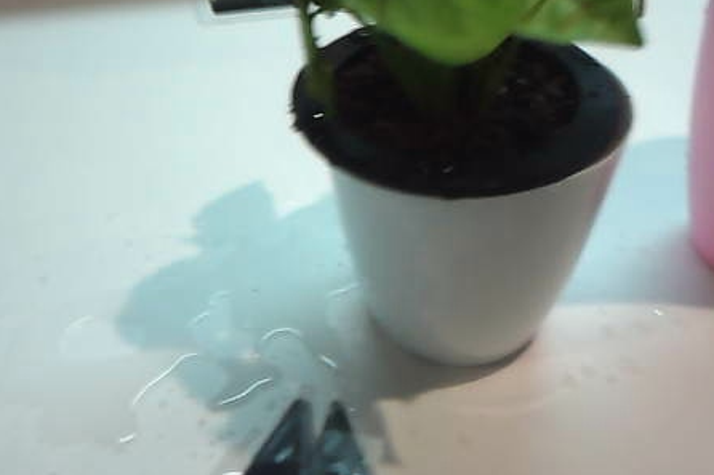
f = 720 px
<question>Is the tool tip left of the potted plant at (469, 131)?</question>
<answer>yes</answer>
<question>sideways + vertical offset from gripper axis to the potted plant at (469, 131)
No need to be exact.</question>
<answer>right: 4 cm, then down: 6 cm</answer>
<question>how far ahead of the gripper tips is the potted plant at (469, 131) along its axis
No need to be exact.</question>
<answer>19 cm</answer>
